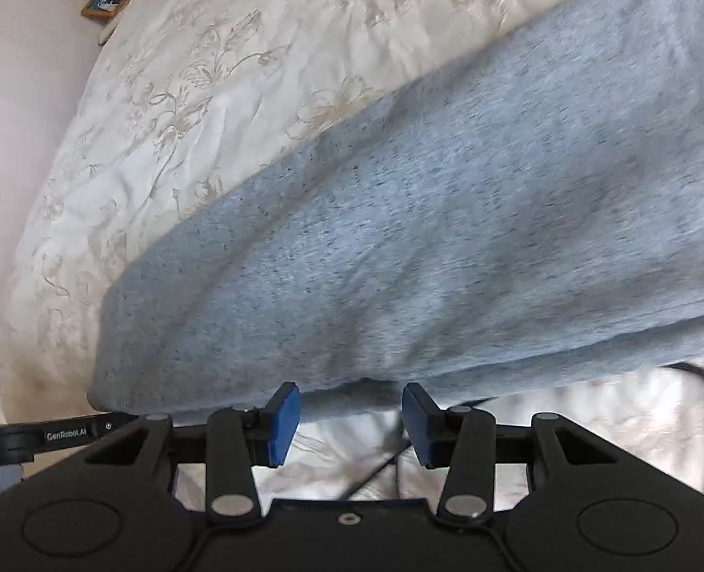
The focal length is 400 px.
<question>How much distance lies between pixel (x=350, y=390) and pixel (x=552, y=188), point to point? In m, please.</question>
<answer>0.150 m</answer>
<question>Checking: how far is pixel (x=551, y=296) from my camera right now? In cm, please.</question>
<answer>16.4 cm</answer>
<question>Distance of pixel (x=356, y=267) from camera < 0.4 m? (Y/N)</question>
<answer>Y</answer>
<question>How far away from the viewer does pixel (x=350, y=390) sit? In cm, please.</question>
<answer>20.9 cm</answer>
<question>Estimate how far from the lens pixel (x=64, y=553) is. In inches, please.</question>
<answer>1.4 in</answer>
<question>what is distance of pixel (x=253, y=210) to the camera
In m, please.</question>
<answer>0.278 m</answer>
